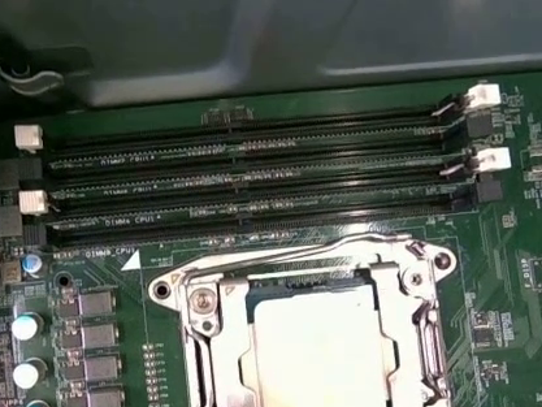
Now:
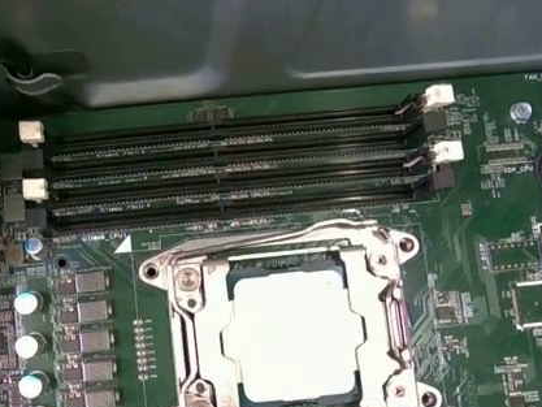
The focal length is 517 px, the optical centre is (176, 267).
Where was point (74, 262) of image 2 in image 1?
[77, 279]
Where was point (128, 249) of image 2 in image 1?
[136, 265]
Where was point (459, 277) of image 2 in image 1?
[499, 296]
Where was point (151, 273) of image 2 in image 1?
[162, 292]
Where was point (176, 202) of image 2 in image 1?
[189, 213]
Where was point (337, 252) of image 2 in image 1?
[367, 270]
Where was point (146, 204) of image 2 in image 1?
[156, 216]
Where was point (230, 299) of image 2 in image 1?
[250, 322]
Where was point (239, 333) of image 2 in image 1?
[260, 360]
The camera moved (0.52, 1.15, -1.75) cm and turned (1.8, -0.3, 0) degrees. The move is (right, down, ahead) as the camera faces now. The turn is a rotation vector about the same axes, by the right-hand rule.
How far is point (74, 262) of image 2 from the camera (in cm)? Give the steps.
Match in image 1: (77, 279)
Lens distortion: small
Corrected for the turn = (77, 279) rotated by (-1.8, 0.3, 0) degrees = (80, 295)
Parallax in y = 295 - 262 = 33 px
Pixels from centre = 295 - 267 = 28 px
Depth = (focal length · move down - pixels from centre · move ahead) / parallax = (517 · 1.15 - 28 · (-1.75)) / 33 = (594.55 - (-49)) / 33 = 643.55 / 33 = 19.5 cm
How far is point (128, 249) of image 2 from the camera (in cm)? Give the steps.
Match in image 1: (136, 265)
Lens distortion: small
Corrected for the turn = (136, 265) rotated by (-1.8, 0.3, 0) degrees = (139, 281)
Parallax in y = 281 - 249 = 32 px
Pixels from centre = 281 - 267 = 14 px
Depth = (focal length · move down - pixels from centre · move ahead) / parallax = (517 · 1.15 - 14 · (-1.75)) / 32 = (594.55 - (-24.5)) / 32 = 619.05 / 32 = 19.3 cm
